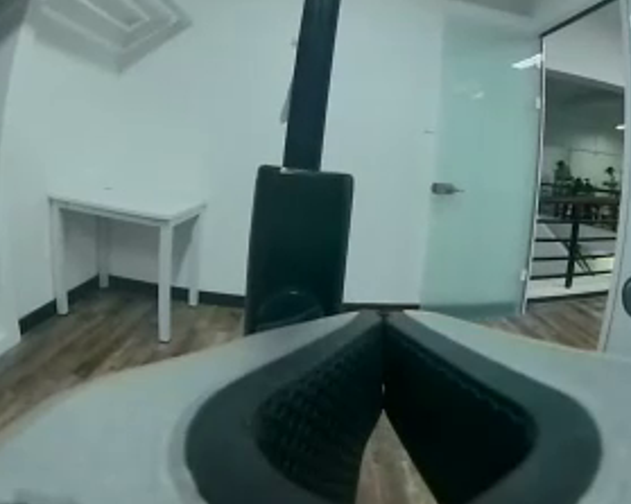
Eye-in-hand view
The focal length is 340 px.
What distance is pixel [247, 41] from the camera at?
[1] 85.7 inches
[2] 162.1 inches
1

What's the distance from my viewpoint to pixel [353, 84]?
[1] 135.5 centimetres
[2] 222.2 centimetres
2

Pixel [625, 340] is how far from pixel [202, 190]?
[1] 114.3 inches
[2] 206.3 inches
1

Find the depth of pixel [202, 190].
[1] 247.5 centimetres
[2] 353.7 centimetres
1

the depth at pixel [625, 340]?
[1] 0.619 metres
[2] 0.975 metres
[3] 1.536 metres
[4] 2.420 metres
3

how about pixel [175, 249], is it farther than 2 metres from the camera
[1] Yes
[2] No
1

